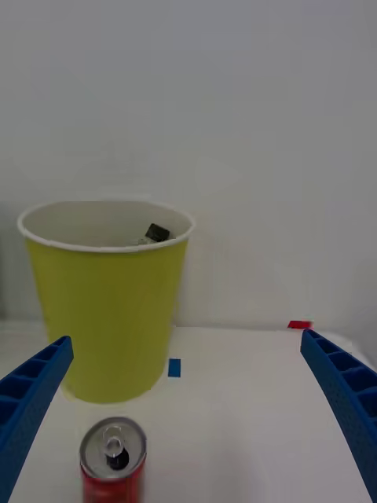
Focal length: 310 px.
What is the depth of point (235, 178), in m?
0.456
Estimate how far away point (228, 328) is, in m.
0.567
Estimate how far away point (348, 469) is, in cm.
34.5
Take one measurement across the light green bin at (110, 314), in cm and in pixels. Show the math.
Physical size: about 27.7 cm
Edge pixels: (105, 201), (113, 402)
Apparent size = sqrt((113 - 105)^2 + (402 - 201)^2) = 201 px
